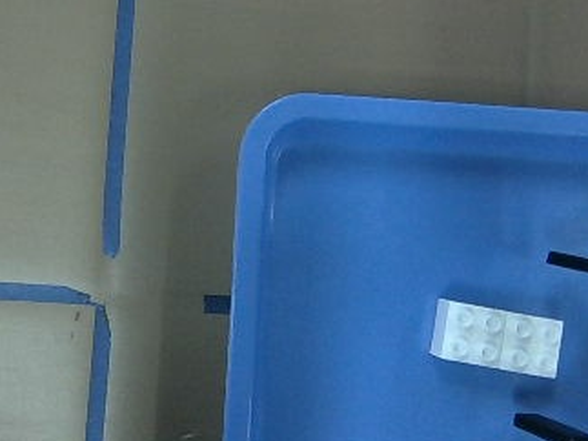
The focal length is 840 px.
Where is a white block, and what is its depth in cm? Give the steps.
Position in the image: (474, 334)
Edges: (436, 327), (560, 350)
Size in pixels = √((560 − 436)² + (350 − 327)²) = 126 px
Physical size ≈ 7.0 cm
Distance = focal length × physical size ÷ size in pixels = 840 × 7.0 ÷ 126 = 46.7 cm
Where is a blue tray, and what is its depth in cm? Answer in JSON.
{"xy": [385, 206], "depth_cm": 48.7}
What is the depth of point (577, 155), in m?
0.49
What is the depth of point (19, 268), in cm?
47.9
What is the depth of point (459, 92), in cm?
49.4
